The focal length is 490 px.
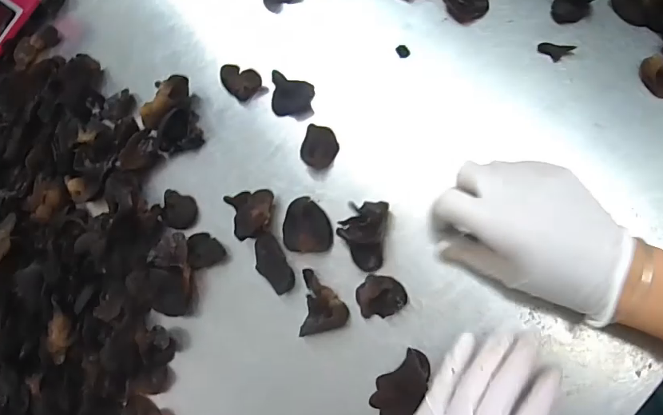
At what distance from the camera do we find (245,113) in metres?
0.39

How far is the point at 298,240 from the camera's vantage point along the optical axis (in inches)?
13.30

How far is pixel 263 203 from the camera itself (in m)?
0.35

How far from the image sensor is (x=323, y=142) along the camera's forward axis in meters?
0.35

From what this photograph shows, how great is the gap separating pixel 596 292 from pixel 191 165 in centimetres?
31.3

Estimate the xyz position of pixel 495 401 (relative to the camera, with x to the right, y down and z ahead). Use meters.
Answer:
(0.095, 0.106, 0.253)

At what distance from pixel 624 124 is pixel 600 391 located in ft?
0.62

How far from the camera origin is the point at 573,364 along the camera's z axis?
0.28 meters

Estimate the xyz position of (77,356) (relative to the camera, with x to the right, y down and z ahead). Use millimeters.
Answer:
(-213, 117, 358)

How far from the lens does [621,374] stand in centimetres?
27.0

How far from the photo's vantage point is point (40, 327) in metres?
0.36

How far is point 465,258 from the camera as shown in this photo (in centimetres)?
30.1

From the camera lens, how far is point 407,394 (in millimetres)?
285

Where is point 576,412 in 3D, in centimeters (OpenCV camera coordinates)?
(16.3, 12.5, 27.1)
